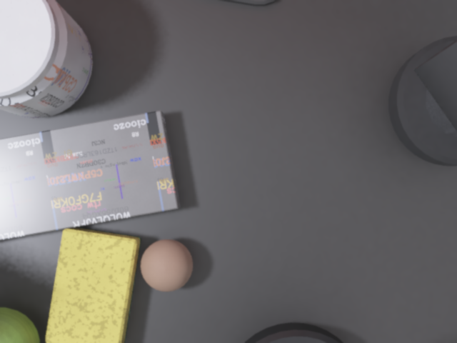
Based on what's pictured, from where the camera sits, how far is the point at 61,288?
0.506 meters

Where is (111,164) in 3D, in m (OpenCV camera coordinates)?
(-0.089, -0.005, 0.511)

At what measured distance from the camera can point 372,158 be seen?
53.7 centimetres

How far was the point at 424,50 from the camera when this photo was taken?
506mm

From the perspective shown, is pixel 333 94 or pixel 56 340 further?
pixel 333 94

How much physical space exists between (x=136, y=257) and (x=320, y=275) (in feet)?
0.479

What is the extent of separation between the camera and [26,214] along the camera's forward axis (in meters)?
0.510

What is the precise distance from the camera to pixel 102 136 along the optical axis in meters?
0.511

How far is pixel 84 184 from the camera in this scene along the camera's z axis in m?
0.510

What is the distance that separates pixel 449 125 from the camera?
0.479m

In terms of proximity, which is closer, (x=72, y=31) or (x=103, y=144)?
(x=72, y=31)

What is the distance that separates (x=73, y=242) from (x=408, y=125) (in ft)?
0.876

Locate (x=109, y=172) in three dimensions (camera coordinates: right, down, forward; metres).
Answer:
(-0.090, 0.001, 0.511)

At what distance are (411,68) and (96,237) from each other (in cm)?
27.0

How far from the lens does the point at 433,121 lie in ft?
1.639

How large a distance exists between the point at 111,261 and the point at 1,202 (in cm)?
9.5

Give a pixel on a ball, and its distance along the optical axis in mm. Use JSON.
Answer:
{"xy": [166, 265], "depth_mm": 496}

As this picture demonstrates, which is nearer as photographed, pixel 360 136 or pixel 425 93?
pixel 425 93
